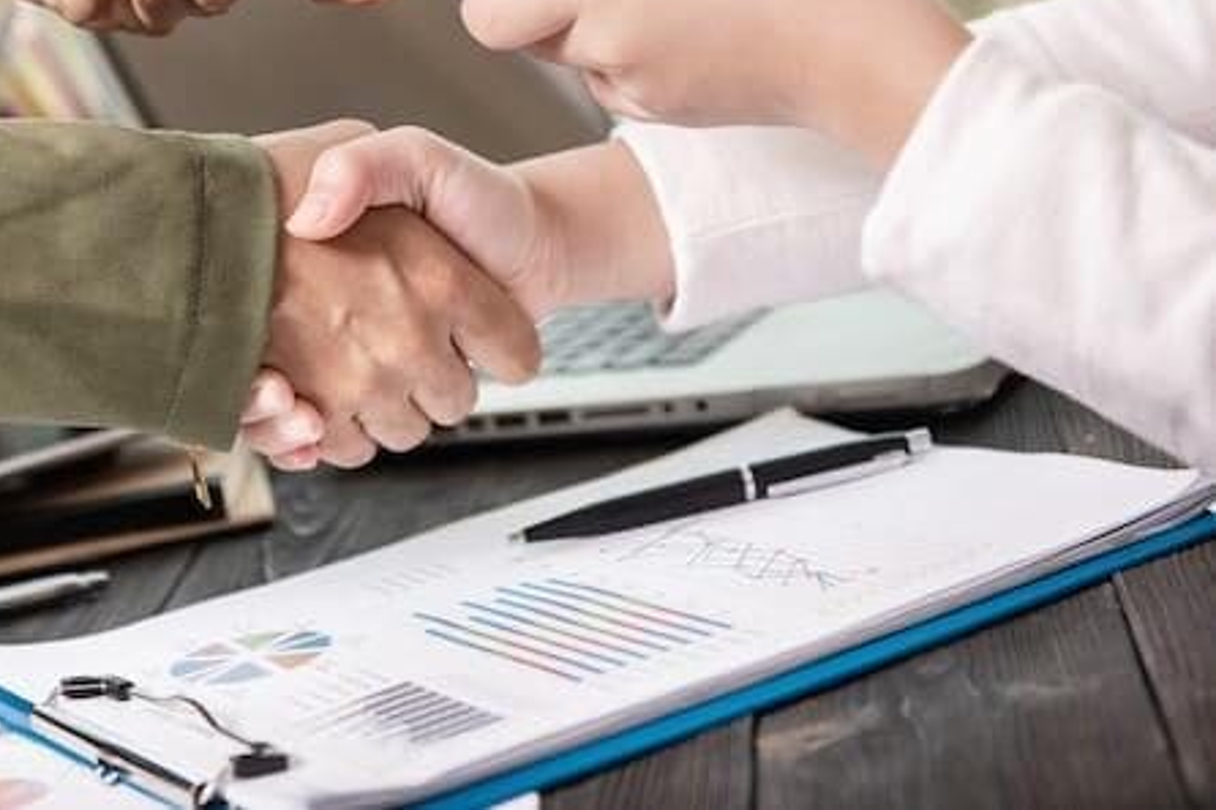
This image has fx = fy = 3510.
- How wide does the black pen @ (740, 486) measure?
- Roughly 0.01 m
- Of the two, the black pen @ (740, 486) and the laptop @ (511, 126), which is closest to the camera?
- The black pen
